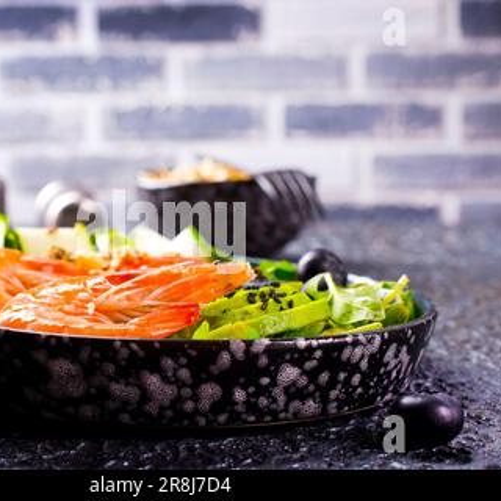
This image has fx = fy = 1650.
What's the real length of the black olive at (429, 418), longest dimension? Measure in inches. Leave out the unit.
1.0
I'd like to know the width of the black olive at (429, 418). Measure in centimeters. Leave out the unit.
1.7
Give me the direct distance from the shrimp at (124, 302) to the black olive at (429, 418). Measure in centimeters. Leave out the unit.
11.2
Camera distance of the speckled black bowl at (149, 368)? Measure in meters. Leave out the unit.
0.538
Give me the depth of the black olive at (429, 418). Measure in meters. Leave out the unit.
0.540
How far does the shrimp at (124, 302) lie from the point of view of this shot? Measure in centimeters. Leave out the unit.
57.1
